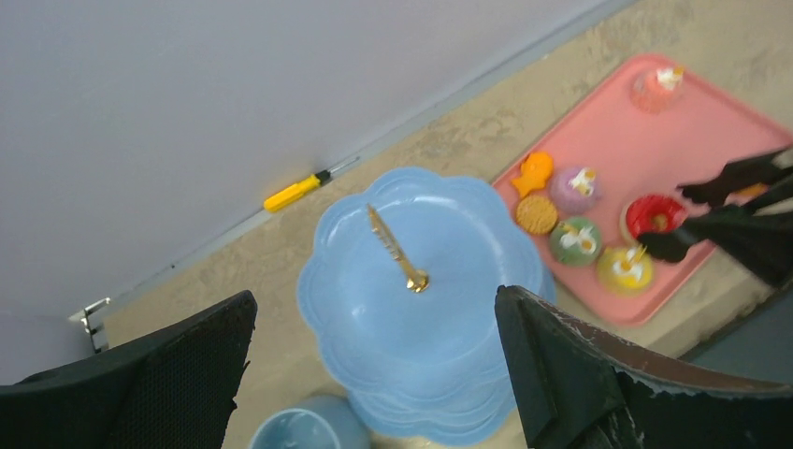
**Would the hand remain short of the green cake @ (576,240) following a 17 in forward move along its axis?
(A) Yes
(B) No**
B

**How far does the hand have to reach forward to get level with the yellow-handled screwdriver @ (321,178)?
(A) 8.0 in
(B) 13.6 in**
B

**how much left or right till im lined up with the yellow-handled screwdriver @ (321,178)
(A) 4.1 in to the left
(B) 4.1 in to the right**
A

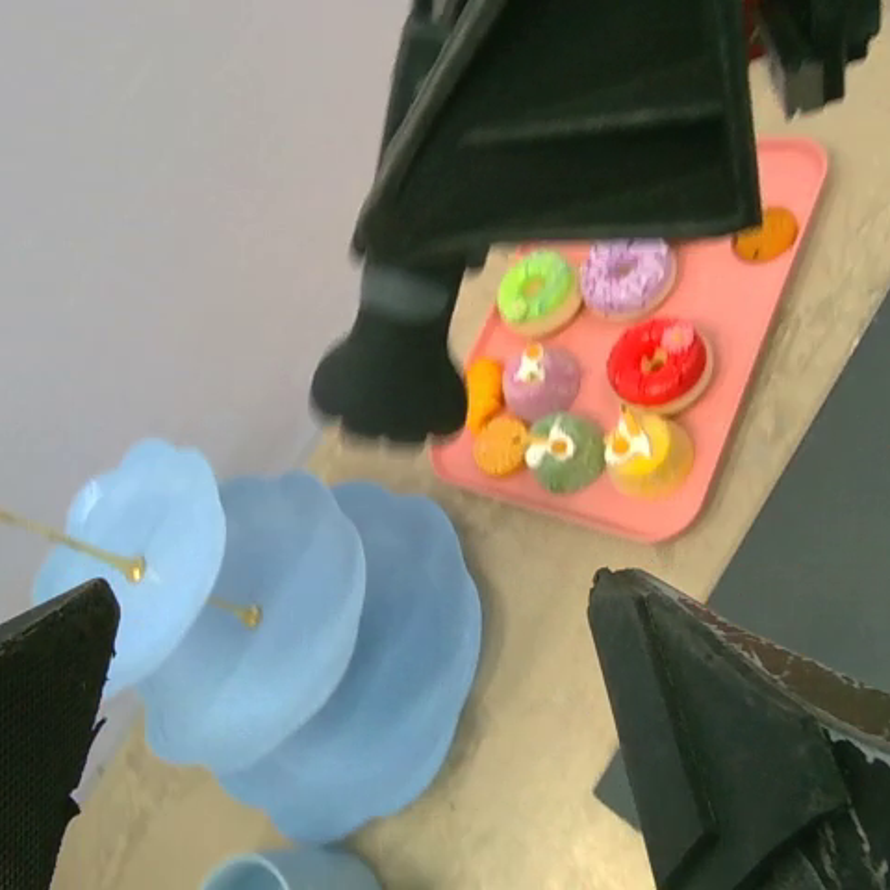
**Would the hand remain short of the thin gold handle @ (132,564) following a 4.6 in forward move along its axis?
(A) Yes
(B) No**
A

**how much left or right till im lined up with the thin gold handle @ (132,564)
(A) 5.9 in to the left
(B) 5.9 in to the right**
A

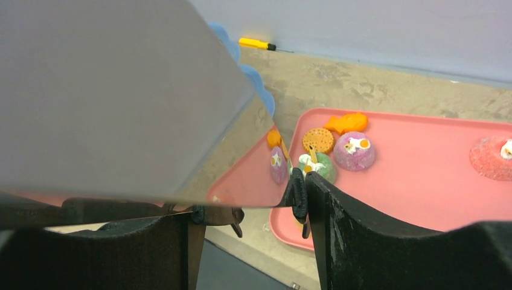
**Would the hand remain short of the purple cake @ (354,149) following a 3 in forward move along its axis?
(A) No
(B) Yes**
B

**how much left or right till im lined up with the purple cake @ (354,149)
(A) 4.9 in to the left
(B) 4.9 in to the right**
B

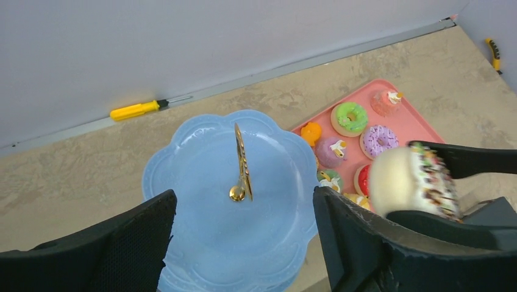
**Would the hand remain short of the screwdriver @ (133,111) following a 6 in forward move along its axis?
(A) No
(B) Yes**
B

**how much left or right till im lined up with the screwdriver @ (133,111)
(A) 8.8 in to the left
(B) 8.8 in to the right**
A

